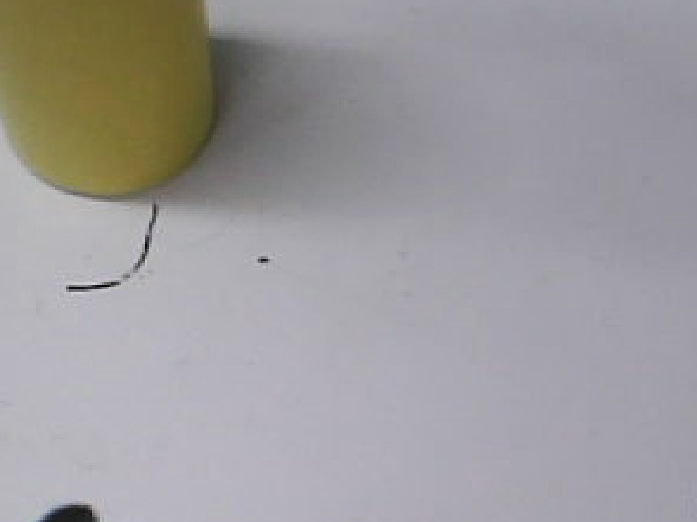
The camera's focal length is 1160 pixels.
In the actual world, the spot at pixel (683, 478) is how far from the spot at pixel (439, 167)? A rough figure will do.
0.12 m
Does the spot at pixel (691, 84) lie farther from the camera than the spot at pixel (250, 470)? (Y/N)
Y
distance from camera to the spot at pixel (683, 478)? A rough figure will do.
0.32 m
